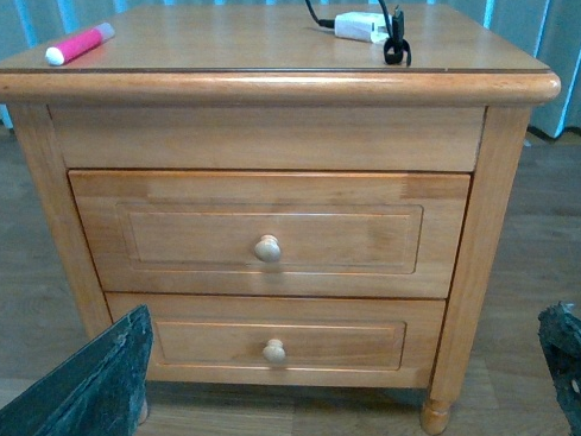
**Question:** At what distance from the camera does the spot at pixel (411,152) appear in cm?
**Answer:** approximately 41.1 centimetres

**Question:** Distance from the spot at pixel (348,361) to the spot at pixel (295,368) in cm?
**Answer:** approximately 6.6 centimetres

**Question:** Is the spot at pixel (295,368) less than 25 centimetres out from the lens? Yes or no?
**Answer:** no

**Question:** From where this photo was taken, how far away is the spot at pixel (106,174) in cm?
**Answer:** approximately 44.1 centimetres

